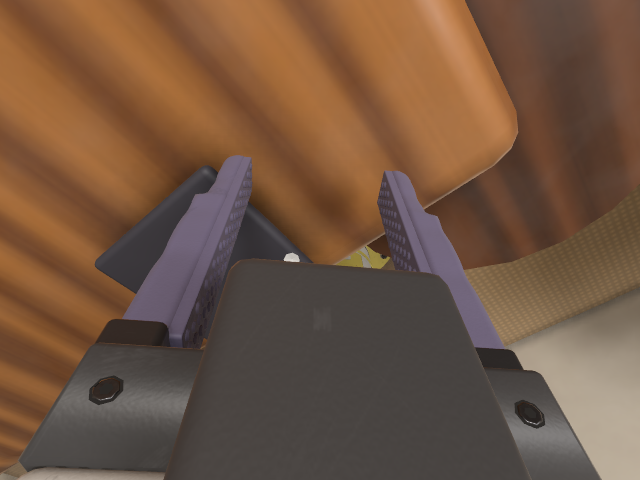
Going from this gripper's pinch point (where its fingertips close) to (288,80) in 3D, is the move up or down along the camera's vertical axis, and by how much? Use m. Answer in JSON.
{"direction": "up", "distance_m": 0.044}

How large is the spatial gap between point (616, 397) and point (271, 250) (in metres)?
1.476

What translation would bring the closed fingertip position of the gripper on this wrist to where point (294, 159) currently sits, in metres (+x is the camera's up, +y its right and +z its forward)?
(0.013, -0.011, 0.018)

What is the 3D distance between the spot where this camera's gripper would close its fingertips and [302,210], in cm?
3.8

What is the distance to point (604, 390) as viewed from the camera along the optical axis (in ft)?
3.948

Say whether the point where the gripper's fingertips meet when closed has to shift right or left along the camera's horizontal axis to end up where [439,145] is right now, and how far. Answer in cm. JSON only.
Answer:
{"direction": "right", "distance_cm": 6.1}

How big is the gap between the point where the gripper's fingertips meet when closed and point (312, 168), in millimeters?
23

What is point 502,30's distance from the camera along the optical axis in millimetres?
207

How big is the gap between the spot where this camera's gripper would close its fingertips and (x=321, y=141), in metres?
0.025

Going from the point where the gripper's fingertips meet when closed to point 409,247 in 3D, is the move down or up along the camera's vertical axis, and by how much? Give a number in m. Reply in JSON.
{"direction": "down", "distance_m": 0.030}

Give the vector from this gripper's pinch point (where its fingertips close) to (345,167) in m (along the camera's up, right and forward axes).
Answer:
(0.010, 0.015, 0.021)

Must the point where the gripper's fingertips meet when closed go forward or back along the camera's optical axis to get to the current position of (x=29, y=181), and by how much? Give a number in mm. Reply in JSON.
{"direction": "forward", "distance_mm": 20}

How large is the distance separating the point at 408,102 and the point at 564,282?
4.678ft

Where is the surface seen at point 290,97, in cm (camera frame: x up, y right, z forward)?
(6.5, -1.3, 16.7)

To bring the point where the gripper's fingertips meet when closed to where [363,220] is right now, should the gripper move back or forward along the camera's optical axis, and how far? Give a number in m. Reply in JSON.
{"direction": "forward", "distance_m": 0.040}

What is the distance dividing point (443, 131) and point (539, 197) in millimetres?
141

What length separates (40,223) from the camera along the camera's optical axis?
0.659 feet

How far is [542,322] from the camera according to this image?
4.682 feet

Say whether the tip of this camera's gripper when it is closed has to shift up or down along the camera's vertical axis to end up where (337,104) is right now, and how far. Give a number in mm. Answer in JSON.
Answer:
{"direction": "up", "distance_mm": 36}

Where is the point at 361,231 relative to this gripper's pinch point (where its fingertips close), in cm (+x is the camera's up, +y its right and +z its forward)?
(-2.2, 2.6, 4.6)
